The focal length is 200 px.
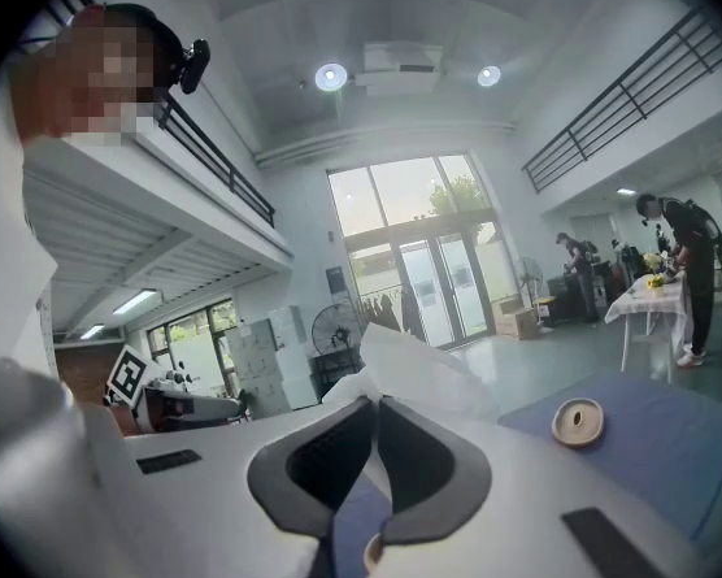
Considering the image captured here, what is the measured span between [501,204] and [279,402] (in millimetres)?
6031

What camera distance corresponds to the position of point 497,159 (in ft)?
12.478

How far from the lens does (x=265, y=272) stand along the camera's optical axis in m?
3.505

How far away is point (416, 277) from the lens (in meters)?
3.835

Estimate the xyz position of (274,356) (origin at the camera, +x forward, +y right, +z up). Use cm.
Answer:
(298.6, -142.9, -109.2)

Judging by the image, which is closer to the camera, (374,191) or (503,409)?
(503,409)

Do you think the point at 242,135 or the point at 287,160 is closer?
the point at 242,135

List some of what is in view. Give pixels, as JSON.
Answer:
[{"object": "tissue", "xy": [410, 357]}]

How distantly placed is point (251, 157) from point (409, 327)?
458.3 centimetres

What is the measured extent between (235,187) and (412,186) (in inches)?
137.51

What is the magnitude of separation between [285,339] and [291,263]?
140.9 cm

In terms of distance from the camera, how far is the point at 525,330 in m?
2.829

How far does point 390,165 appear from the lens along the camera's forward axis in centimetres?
412.0

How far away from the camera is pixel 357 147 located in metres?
3.863

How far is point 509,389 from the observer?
180.2 centimetres

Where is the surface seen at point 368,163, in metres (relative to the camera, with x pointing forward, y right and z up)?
(4.071, 0.124, 2.898)

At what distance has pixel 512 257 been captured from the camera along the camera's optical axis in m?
3.703

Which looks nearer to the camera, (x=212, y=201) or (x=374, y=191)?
(x=212, y=201)
